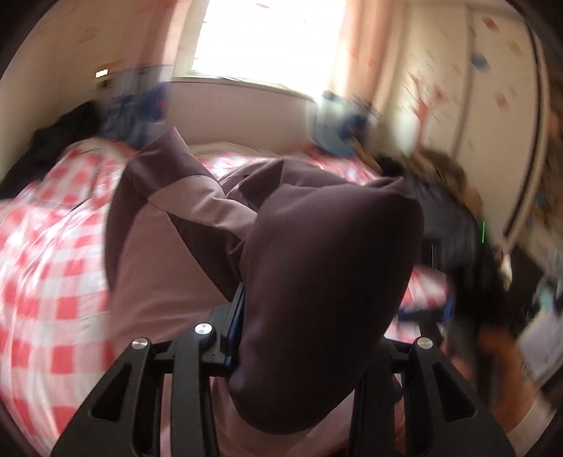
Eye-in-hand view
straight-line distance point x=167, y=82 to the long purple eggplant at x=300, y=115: No long purple eggplant in view.
